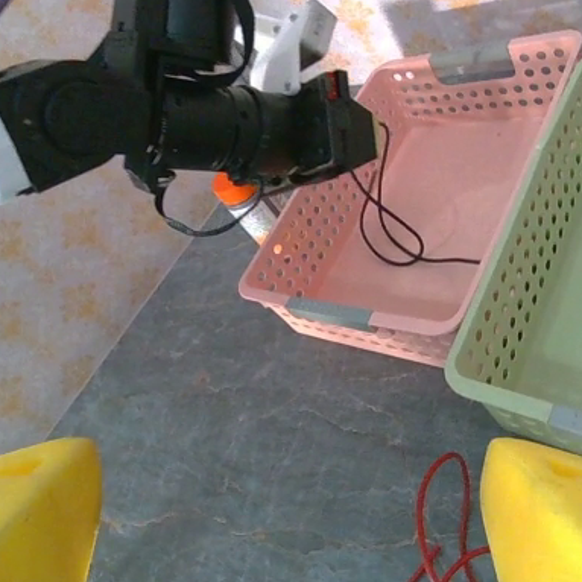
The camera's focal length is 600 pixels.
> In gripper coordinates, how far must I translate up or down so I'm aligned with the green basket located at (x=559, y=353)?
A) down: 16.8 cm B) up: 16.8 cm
A) down: 16.8 cm
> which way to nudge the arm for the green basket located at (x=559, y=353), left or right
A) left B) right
B) right
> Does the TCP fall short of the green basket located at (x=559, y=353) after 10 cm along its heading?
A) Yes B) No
A) Yes
